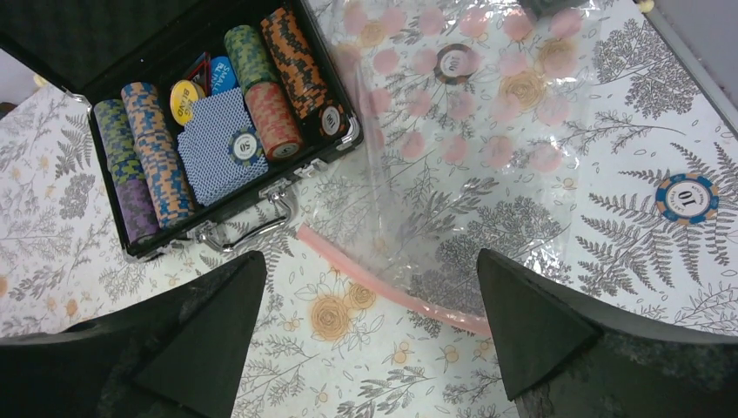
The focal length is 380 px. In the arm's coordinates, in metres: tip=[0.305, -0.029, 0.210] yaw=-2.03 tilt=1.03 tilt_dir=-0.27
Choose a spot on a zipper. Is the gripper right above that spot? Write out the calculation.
Zipper: pixel (383, 283)
Spot straight below the gripper: (442, 259)
Gap right in the picture ≈ -0.056 m
Gap up in the picture ≈ -0.022 m
Picture right, in the arm's axes = (cos(yaw), sin(yaw)) = (cos(-2.03), sin(-2.03)) = (-0.443, -0.896)
Picture up, in the arm's axes = (-sin(yaw), cos(yaw)) = (0.896, -0.443)
Move = gap right * picture right + gap up * picture up = -0.056 * (-0.443, -0.896) + (-0.022) * (0.896, -0.443) = (0.005, 0.060) m
Target = tip + move = (0.305, -0.029) + (0.005, 0.060) = (0.310, 0.031) m
Distance to move = sqrt(0.005^2 + 0.060^2) = 0.060 m
Lined up (within 0.02 m)? 0.060 >= 0.02, so no
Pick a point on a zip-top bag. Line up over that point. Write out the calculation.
Zip-top bag: pixel (470, 148)
Spot straight below the gripper: (442, 259)
Gap right in the picture ≈ 0.029 m
Gap up in the picture ≈ 0.102 m
Picture right, in the arm's axes = (cos(yaw), sin(yaw)) = (cos(-2.03), sin(-2.03)) = (-0.443, -0.896)
Picture up, in the arm's axes = (-sin(yaw), cos(yaw)) = (0.896, -0.443)
Move = gap right * picture right + gap up * picture up = 0.029 * (-0.443, -0.896) + 0.102 * (0.896, -0.443) = (0.079, -0.071) m
Target = tip + move = (0.305, -0.029) + (0.079, -0.071) = (0.384, -0.100) m
Distance to move = sqrt(0.079^2 + (-0.071)^2) = 0.106 m
Lined up already (within 0.02 m)? 0.106 >= 0.02, so no
